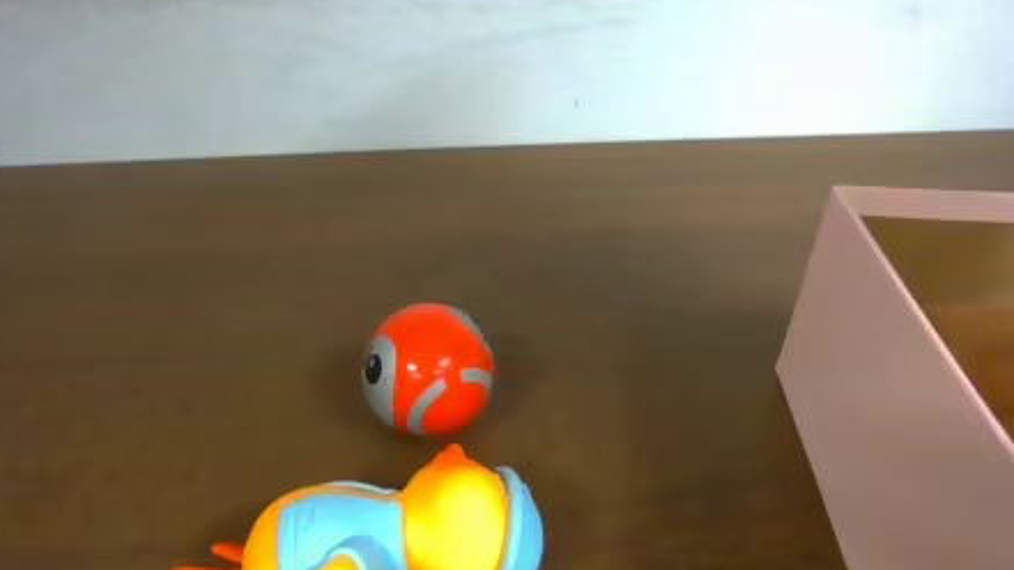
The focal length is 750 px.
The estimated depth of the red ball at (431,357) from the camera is 31.1 cm.
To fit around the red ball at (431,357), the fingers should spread 5.5 cm.
